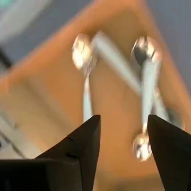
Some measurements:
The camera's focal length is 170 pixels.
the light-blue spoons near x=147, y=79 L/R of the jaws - Right
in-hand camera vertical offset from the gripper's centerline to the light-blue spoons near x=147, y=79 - 0.2 in up
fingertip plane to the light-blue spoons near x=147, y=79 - 3.4 in
